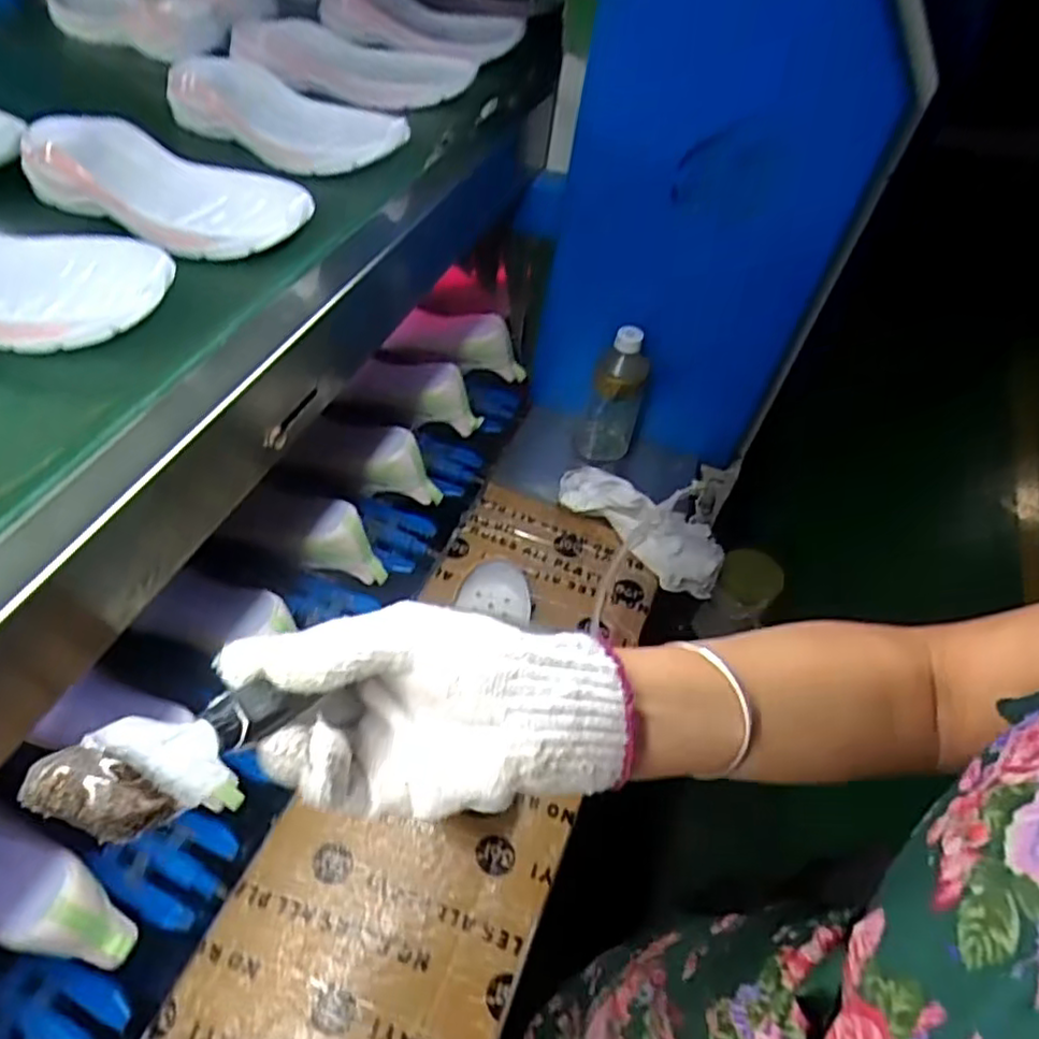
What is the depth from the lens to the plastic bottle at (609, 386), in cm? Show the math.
Opposite edges: (633, 324), (597, 465)
Physical size parallel to the image plane ≈ 17.2 cm
Size in the image = √((633 - 597)² + (465 - 324)²) = 146 px
Focal length ≈ 710 px
Distance = focal length × physical size / size in the image = 710 × 17.2 / 146 = 83.6 cm
